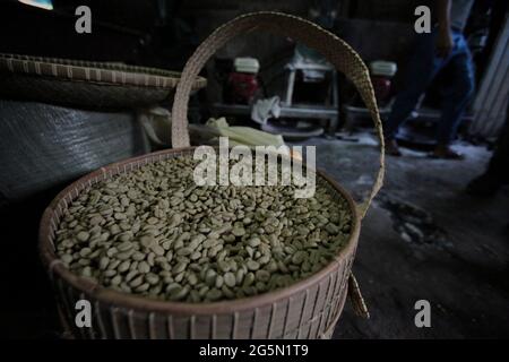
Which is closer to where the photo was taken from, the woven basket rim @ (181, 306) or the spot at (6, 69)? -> The woven basket rim @ (181, 306).
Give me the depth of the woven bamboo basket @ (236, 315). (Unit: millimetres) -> 318 millimetres.
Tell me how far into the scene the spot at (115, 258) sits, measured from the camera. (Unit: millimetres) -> 382 millimetres.
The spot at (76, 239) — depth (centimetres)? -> 40.3 centimetres.
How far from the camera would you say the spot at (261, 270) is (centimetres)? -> 38.5 centimetres.
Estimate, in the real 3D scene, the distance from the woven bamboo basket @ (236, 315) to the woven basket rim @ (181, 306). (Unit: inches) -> 2.1 inches.
